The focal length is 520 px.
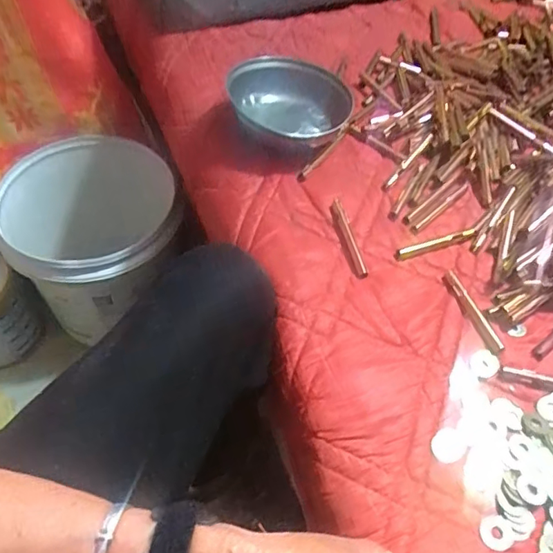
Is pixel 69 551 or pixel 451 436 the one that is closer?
pixel 69 551

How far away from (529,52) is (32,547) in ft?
2.579

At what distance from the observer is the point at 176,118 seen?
63.7 centimetres

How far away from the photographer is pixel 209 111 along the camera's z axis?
24.94 inches

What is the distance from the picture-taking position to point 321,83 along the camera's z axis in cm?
60.3

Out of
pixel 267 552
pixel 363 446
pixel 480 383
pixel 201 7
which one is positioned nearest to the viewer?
pixel 267 552

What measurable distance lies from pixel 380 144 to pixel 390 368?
0.911 feet

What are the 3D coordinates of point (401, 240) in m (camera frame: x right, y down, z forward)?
(0.126, -0.036, 0.521)

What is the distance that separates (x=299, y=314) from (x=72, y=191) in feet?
2.201

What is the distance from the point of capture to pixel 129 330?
1.324ft

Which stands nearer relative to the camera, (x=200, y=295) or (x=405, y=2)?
(x=200, y=295)

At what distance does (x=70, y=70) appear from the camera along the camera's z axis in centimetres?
87.4

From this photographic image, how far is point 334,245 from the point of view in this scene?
512mm

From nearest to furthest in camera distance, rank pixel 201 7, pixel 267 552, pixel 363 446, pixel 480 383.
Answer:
pixel 267 552, pixel 363 446, pixel 480 383, pixel 201 7

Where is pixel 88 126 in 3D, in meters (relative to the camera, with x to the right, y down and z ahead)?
(-0.315, -0.253, 0.874)

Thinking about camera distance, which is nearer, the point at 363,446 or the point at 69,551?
the point at 69,551

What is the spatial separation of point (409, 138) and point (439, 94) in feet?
0.250

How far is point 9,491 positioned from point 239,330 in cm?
19.7

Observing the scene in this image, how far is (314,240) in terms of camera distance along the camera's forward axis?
51.1 cm

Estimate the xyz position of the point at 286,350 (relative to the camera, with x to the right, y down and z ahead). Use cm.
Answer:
(0.8, 6.2, 43.8)

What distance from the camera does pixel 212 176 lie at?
1.879ft

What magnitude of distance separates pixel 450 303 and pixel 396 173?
162 millimetres

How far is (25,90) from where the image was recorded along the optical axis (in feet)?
2.687
